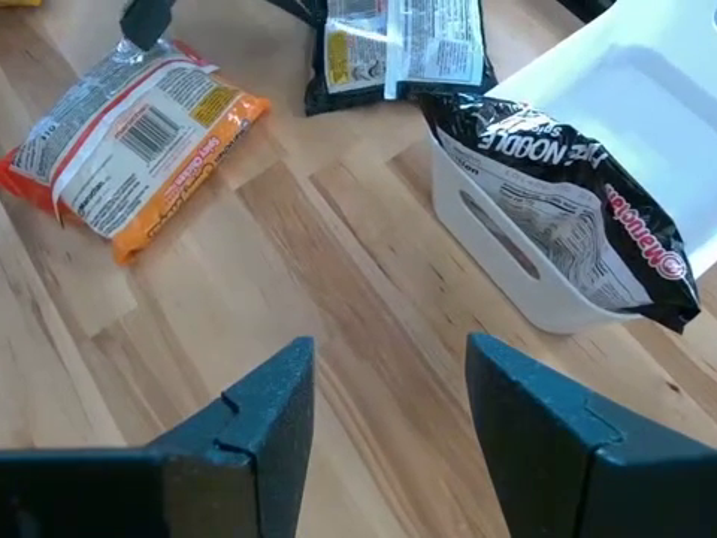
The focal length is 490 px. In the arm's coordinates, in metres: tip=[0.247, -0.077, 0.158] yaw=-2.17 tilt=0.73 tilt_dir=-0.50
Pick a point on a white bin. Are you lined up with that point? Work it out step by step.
White bin: at (680, 79)
Where the gripper would land if lowered vertically: (396, 414)
Gap right in the image ≈ 0.192 m
Gap up in the image ≈ 0.208 m
Image right, in the arm's axes = (cos(yaw), sin(yaw)) = (cos(-2.17), sin(-2.17)) = (-0.564, -0.826)
Image up, in the arm's axes = (-sin(yaw), cos(yaw)) = (0.826, -0.564)
Move = gap right * image right + gap up * image up = 0.192 * (-0.564, -0.826) + 0.208 * (0.826, -0.564) = (0.064, -0.276) m
Goal = tip + move = (0.247, -0.077) + (0.064, -0.276) = (0.311, -0.353) m
Length of the move = sqrt(0.064^2 + (-0.276)^2) = 0.283 m
Lined up (within 0.02 m)? 0.283 >= 0.02, so no
